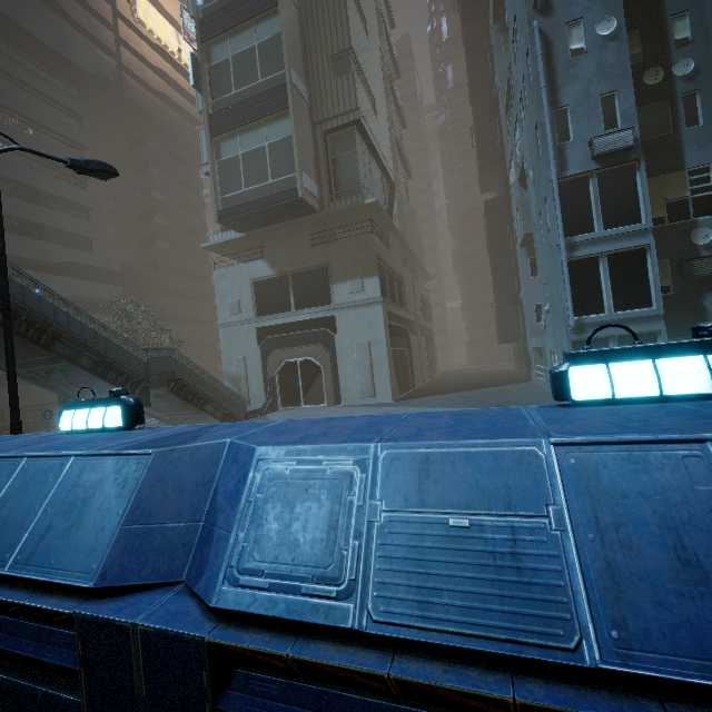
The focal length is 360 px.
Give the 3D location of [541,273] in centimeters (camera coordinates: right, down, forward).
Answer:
(867, -388, 1667)

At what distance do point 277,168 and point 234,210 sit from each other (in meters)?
3.58

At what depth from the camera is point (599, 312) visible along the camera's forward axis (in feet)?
42.8

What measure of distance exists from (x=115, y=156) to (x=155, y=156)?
5.18 m

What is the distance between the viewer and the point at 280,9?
19953 millimetres

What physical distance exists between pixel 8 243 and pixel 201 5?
21.8 metres

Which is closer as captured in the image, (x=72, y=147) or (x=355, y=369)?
(x=355, y=369)

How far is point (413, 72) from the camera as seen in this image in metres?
76.1

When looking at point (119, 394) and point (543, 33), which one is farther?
point (543, 33)

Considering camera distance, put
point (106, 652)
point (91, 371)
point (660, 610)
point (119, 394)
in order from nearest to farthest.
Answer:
point (660, 610)
point (106, 652)
point (119, 394)
point (91, 371)

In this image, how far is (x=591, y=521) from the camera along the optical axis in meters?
1.62

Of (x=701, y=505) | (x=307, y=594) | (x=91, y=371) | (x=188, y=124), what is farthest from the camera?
(x=188, y=124)

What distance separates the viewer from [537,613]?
1496 millimetres

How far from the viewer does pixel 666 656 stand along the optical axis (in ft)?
4.29

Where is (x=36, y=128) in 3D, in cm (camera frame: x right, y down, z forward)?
(-2747, -1954, 3058)

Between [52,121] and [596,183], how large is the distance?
141ft

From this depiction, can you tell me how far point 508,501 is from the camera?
1.78m

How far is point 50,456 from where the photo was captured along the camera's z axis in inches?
127

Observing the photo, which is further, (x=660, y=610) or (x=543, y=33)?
(x=543, y=33)

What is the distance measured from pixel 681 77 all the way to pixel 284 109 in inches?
709

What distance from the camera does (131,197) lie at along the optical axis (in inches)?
1667

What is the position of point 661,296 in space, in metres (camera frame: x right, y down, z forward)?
(10.49, -2.05, 12.23)

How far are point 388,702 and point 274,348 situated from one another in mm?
22987
